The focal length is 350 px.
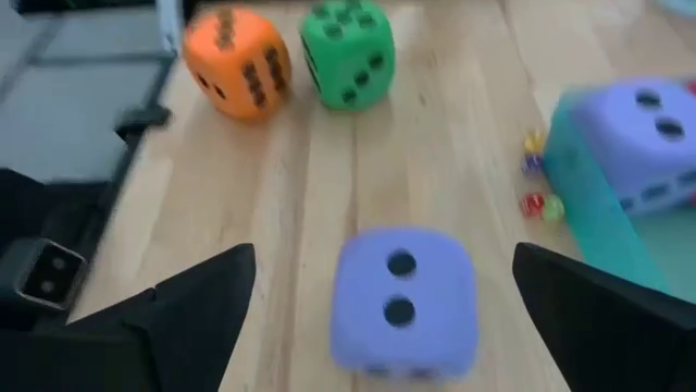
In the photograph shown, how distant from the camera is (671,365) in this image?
0.197ft

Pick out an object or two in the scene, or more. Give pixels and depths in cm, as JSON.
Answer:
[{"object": "orange die", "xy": [236, 62], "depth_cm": 31.9}, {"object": "green die", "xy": [347, 39], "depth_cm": 31.1}]

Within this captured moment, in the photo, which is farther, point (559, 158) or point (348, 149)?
point (348, 149)

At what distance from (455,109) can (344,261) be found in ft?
0.772

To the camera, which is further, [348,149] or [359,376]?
[348,149]

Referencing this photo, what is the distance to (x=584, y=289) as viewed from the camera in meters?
0.078

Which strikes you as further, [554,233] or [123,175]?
[123,175]

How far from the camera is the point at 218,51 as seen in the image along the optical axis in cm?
31.6

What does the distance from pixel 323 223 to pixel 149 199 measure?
170 mm

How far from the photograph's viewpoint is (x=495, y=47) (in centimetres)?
41.6

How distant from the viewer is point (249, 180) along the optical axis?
338mm

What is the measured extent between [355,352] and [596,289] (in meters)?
0.134

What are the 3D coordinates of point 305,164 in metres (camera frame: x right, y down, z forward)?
(-0.043, -0.033, 0.343)

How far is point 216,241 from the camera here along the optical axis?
1.004ft

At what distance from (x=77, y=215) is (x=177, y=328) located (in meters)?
0.325

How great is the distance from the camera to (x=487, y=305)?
10.36 inches

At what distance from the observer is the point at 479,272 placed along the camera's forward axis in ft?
0.907

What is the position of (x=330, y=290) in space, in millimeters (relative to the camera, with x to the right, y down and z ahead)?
(-15, 71, 277)
